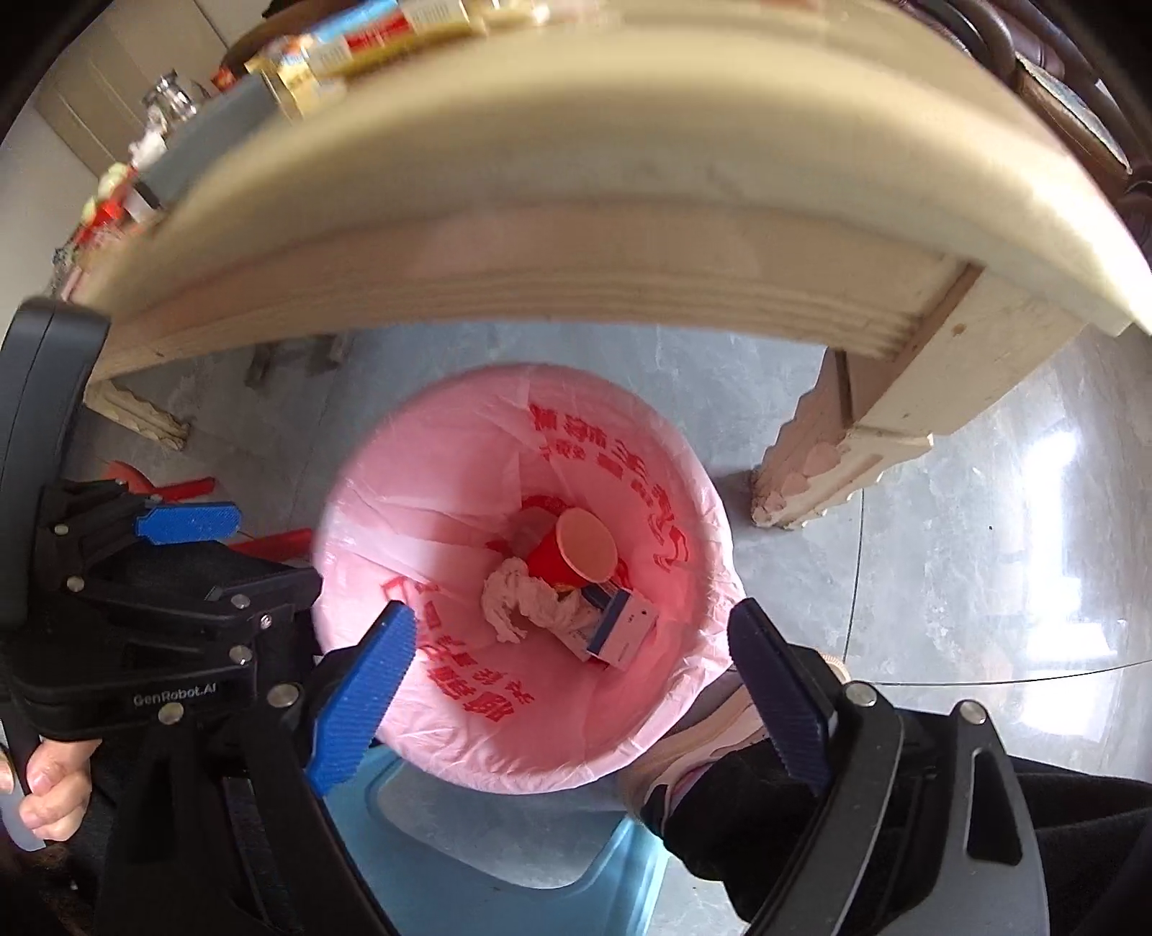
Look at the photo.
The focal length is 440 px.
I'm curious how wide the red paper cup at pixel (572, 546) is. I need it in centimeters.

7 cm

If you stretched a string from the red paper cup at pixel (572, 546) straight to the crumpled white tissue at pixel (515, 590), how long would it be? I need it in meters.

0.08 m

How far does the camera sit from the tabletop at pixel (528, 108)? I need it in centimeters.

7 cm

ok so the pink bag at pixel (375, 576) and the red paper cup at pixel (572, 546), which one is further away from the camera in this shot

the red paper cup

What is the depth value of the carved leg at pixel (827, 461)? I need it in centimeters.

26 cm

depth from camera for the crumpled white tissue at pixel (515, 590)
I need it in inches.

18 in

